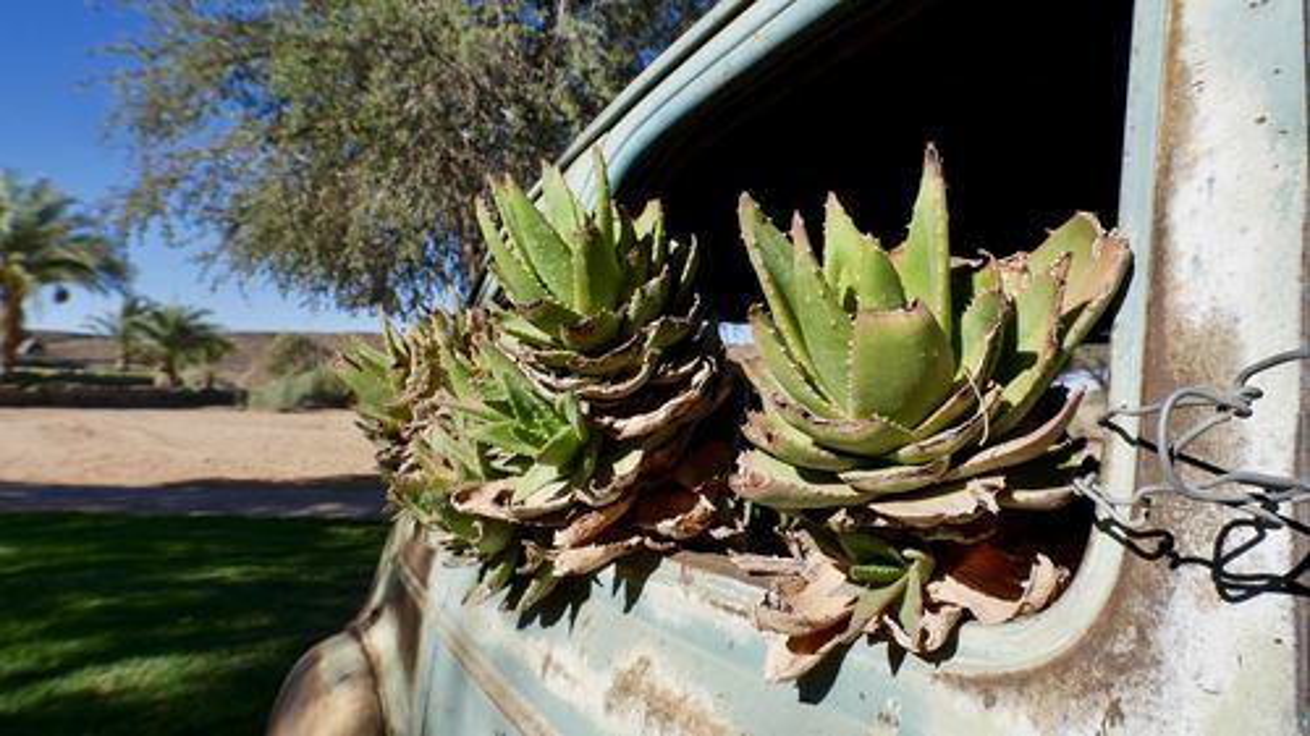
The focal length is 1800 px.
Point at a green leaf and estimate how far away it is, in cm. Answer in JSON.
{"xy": [928, 247], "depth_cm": 133.6}
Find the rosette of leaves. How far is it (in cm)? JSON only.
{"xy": [910, 399], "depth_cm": 130.4}
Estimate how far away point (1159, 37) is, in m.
1.257
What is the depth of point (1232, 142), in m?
1.183
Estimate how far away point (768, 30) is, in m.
1.607
